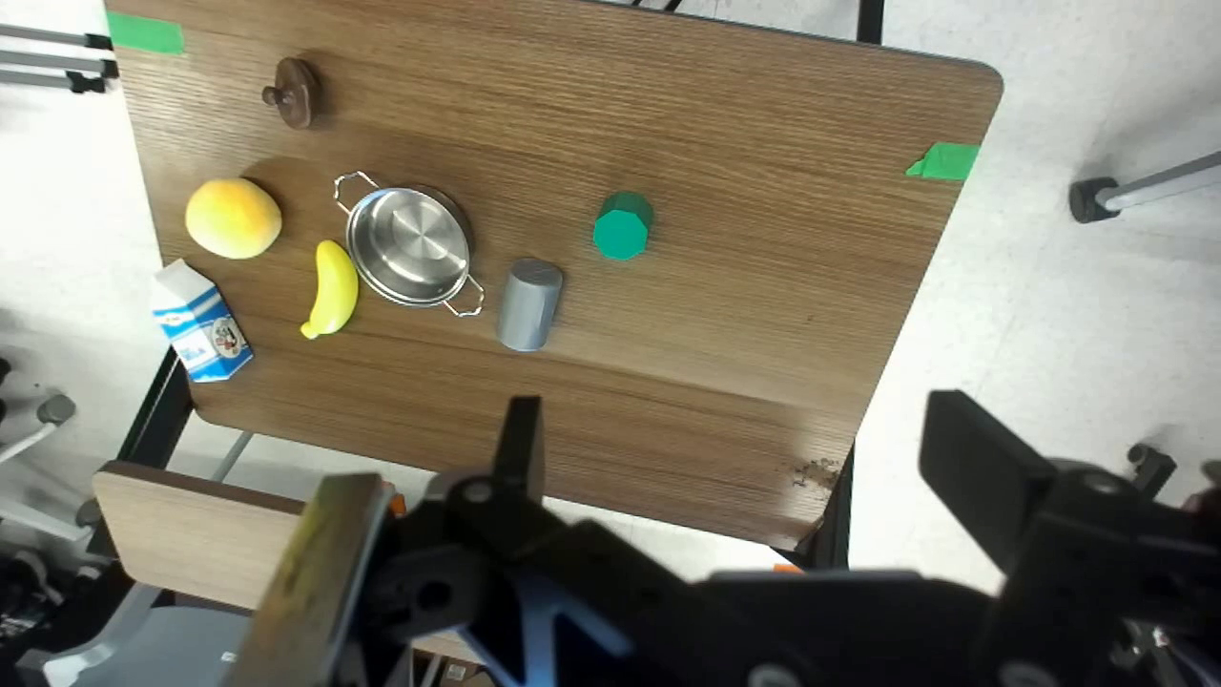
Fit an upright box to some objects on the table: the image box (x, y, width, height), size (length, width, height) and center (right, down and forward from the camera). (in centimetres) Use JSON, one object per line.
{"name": "green octagonal block", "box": [593, 192, 60, 68], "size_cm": [3.7, 3.5, 4.8], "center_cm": [1.1, -8.8, 50.6]}
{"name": "brown wooden knob", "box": [261, 58, 60, 71], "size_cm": [4.5, 3.3, 2.8], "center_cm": [-22.5, -18.1, 50.6]}
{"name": "gray cylinder", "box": [497, 259, 66, 93], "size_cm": [6.1, 4.1, 5.2], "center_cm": [-6.1, -3.5, 55.1]}
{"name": "yellow orange fruit", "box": [185, 178, 97, 82], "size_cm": [5.6, 5.5, 4.5], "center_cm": [-29.7, -10.2, 55.9]}
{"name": "silver metal pot", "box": [334, 171, 151, 147], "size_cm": [12.2, 9.9, 1.7], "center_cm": [-16.0, -7.9, 56.3]}
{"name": "yellow banana", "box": [300, 240, 59, 100], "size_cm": [8.5, 3.8, 2.8], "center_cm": [-23.4, -4.3, 59.3]}

